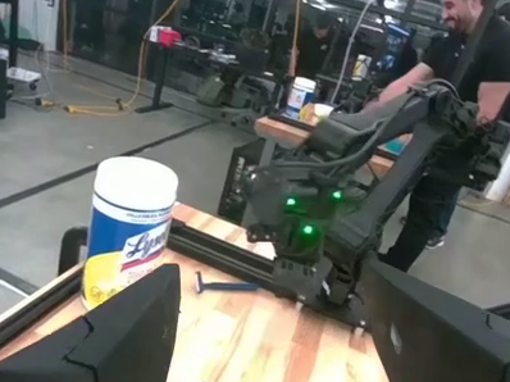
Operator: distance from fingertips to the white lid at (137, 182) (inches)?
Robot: approx. 16.9 inches
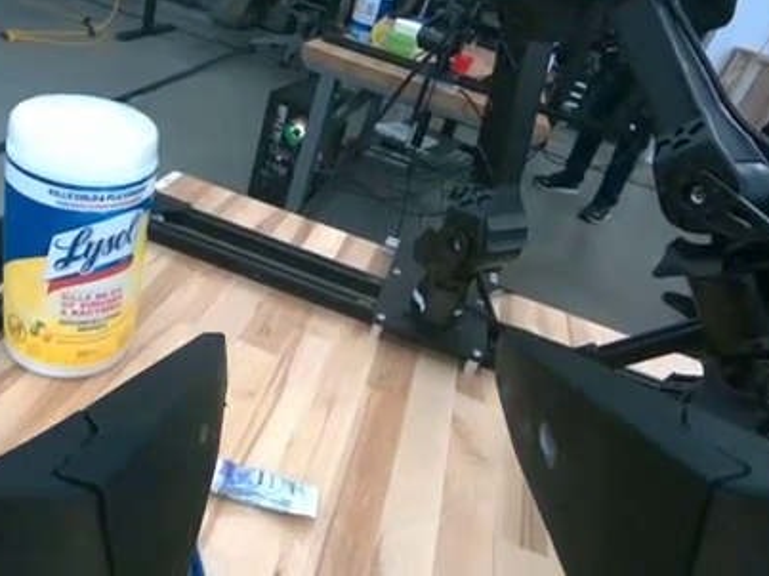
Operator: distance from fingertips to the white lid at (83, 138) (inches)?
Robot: approx. 14.7 inches
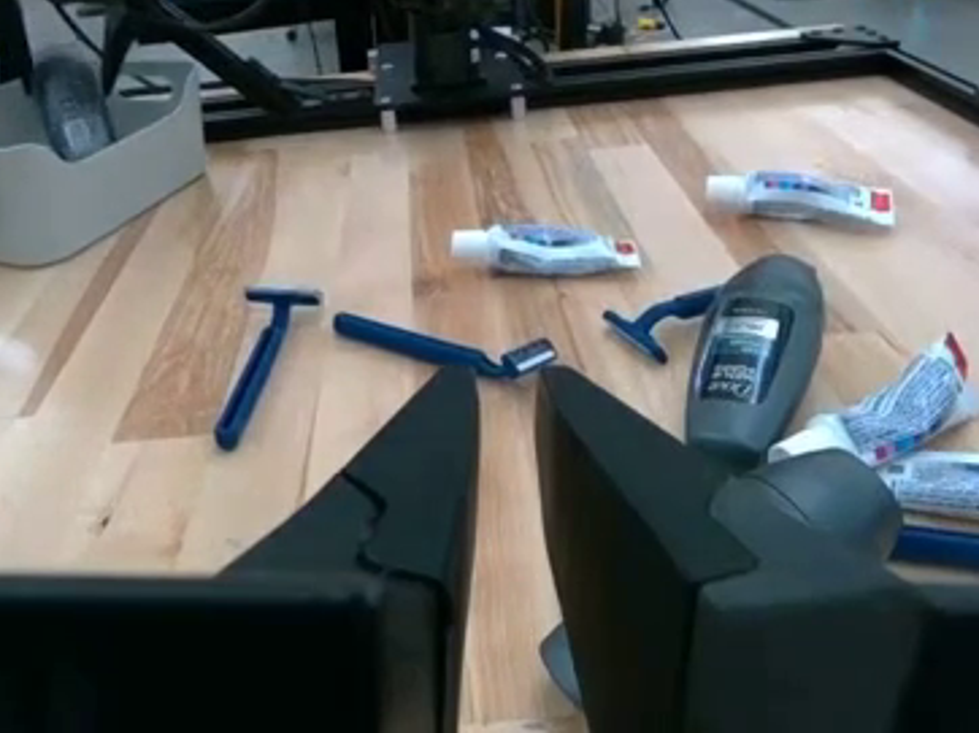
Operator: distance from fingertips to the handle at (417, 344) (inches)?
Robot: approx. 12.3 inches
